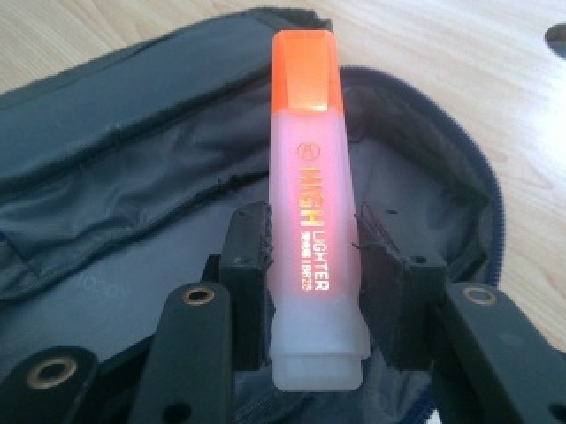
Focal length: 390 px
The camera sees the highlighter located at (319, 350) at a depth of 7.7 centimeters.
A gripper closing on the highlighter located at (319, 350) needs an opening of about 2.0 centimeters.
